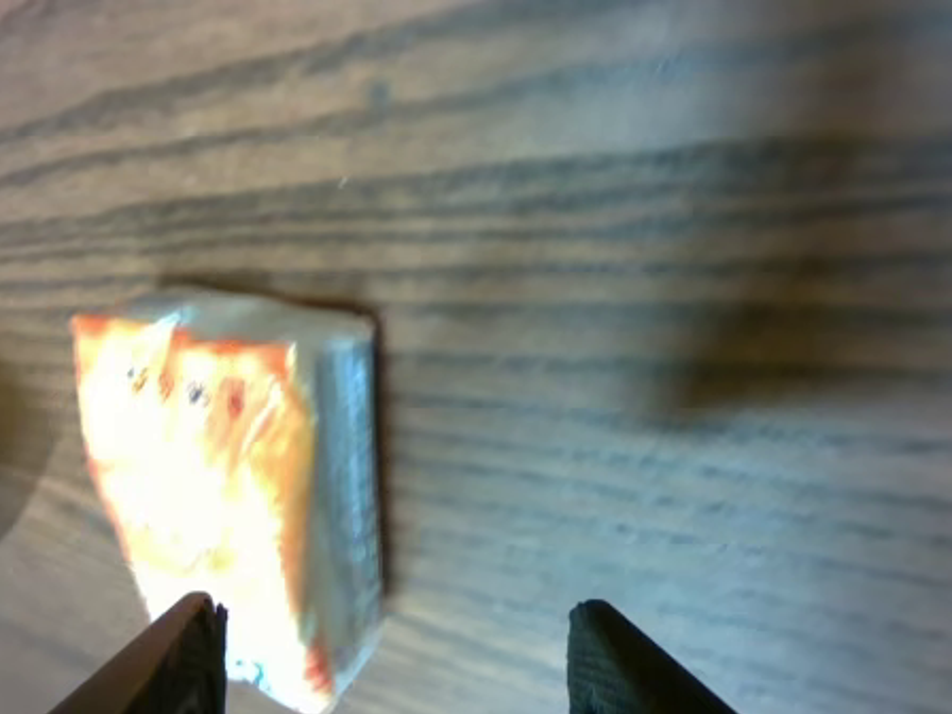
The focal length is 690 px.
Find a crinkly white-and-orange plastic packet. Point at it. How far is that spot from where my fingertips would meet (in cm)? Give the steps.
Where the fingertips would meet: pixel (413, 633), depth ~ 9.5 cm
Crinkly white-and-orange plastic packet: pixel (224, 379), depth ~ 11.1 cm
Ahead = object depth - fingertip depth = 11.1 - 9.5 = 1.6 cm
Right of the fingertips ~ -3.1 cm
Down from the fingertips ~ -3.5 cm
Straight-line distance = sqrt(ahead**2 + right**2 + down**2) = sqrt(1.6**2 + (-3.1)**2 + (-3.5)**2) = 4.9 cm
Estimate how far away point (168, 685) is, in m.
0.073
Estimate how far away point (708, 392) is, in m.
0.105
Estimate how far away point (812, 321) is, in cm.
9.5
